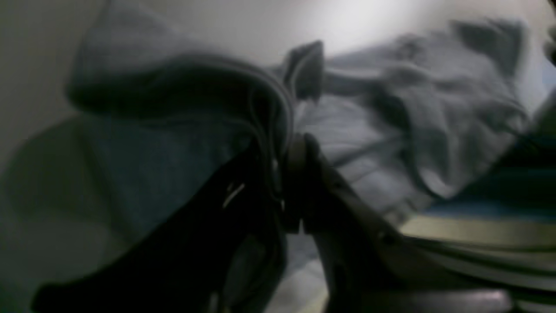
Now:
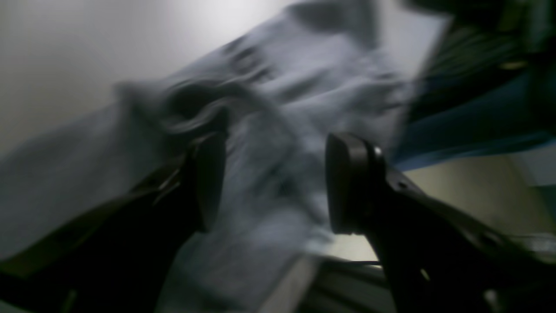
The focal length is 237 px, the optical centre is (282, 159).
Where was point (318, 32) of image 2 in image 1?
[469, 48]
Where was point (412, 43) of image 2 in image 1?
[544, 86]
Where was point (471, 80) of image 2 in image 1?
out of view
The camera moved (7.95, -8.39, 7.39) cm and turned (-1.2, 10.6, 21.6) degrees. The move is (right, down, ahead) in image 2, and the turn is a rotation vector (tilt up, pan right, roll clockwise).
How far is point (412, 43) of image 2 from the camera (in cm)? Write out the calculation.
Match in image 1: (544, 86)
Lens distortion: too large to triangulate
Estimated depth ≈ 37.5 cm
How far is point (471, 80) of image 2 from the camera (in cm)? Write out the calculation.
Match in image 1: out of view, so can't triangulate
Estimated depth ≈ 70.0 cm
